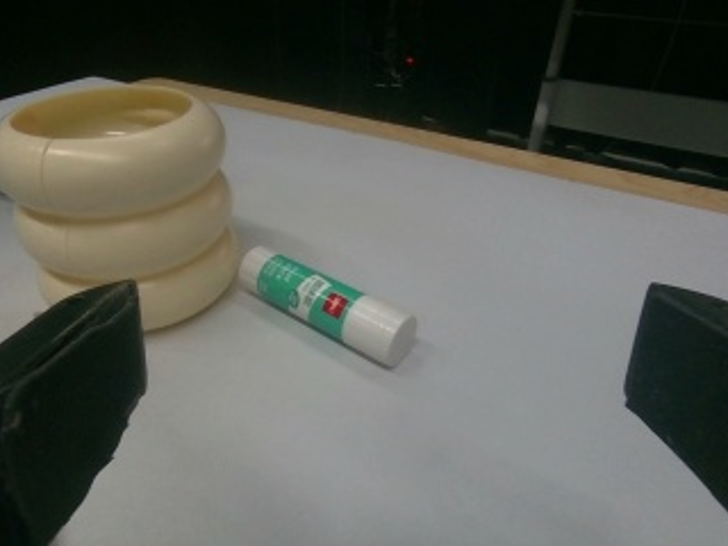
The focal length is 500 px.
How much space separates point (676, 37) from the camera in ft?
4.937

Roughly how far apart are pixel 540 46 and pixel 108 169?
1.739 metres

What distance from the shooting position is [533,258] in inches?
12.22

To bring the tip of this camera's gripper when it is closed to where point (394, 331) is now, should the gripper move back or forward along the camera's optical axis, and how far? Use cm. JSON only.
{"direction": "forward", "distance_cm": 10.6}

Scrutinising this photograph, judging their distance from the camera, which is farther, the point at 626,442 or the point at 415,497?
the point at 626,442

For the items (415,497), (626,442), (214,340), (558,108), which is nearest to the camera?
(415,497)

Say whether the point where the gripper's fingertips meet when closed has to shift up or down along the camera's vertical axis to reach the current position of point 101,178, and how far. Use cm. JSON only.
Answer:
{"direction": "up", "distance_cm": 4.3}

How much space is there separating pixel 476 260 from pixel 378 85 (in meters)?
1.665

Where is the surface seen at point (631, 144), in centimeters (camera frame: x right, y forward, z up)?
(95.7, 182.9, 46.2)

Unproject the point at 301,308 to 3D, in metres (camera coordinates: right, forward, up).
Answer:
(-0.031, 0.242, -0.017)

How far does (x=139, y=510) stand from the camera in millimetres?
169

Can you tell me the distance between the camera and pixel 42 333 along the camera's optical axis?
6.4cm

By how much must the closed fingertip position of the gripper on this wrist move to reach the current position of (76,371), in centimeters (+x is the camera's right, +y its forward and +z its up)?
(-4.0, -4.9, -0.7)

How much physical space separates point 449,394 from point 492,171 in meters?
0.249

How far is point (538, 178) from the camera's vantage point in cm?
40.7

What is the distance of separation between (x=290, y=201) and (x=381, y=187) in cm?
7.2

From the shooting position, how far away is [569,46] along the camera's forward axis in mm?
1611

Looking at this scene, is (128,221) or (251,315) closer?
(128,221)

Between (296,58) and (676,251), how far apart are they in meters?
1.514

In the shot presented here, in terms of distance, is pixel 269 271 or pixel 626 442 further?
pixel 269 271

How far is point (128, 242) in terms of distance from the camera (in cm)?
20.5

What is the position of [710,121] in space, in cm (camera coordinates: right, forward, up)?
(97.0, 143.8, 42.4)

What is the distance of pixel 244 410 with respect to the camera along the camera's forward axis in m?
0.207

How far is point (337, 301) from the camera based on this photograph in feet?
0.761

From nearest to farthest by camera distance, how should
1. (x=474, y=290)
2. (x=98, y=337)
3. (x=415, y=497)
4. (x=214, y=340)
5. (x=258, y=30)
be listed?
1. (x=98, y=337)
2. (x=415, y=497)
3. (x=214, y=340)
4. (x=474, y=290)
5. (x=258, y=30)

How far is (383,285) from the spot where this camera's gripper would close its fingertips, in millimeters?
169

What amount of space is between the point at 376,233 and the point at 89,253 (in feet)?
0.581
